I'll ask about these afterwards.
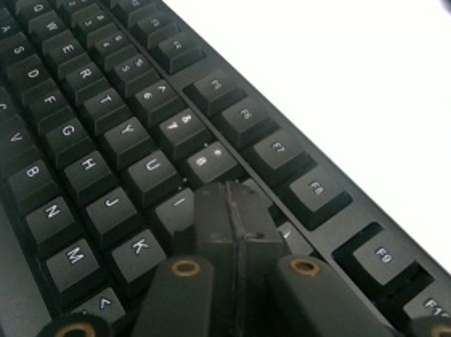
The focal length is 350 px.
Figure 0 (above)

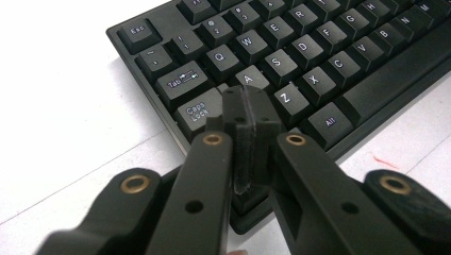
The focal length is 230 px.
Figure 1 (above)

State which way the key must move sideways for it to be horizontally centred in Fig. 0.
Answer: right
